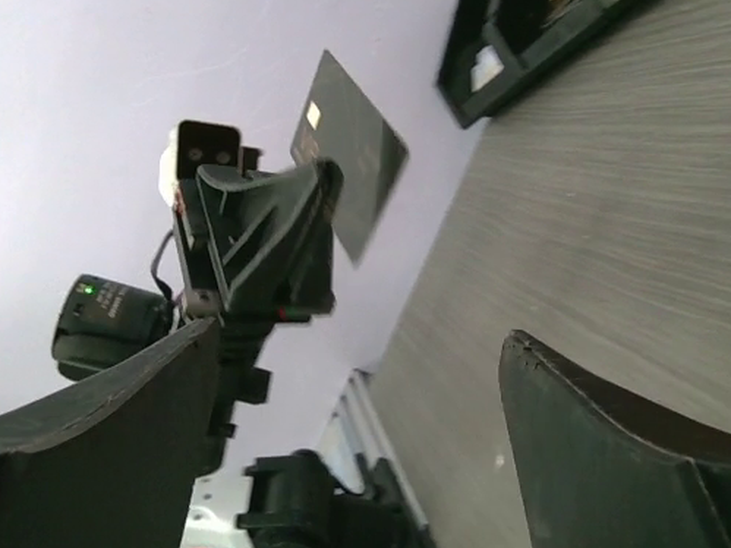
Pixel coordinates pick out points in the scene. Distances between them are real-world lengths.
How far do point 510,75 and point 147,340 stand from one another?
448mm

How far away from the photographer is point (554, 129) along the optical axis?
0.55 meters

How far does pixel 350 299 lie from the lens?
0.80 m

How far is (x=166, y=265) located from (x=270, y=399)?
242 millimetres

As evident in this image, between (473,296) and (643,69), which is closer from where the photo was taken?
(643,69)

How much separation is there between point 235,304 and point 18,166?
0.54 meters

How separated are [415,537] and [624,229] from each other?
0.32 meters

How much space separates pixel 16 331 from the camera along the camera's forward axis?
0.70 meters

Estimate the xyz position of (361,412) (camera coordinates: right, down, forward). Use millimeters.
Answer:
(-6, 180, 751)

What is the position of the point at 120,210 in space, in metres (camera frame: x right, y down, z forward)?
(-0.300, -0.078, 0.700)

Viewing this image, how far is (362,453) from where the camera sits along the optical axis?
2.292ft

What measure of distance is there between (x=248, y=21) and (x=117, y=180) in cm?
24.8

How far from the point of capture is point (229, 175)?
1.114ft

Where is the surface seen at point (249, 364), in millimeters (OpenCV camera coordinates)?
(-71, 55, 353)

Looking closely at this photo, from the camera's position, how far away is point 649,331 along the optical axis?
353mm

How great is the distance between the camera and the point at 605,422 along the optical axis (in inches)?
3.37

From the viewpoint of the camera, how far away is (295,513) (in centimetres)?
47.4

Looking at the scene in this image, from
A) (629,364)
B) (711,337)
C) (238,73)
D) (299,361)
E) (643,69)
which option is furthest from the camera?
(299,361)

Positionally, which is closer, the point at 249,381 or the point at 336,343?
the point at 249,381

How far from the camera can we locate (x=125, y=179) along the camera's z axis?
0.69m

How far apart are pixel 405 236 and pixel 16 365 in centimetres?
52.4

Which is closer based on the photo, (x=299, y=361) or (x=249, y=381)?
(x=249, y=381)

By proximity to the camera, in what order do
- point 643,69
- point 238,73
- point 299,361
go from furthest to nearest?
point 299,361 > point 238,73 > point 643,69
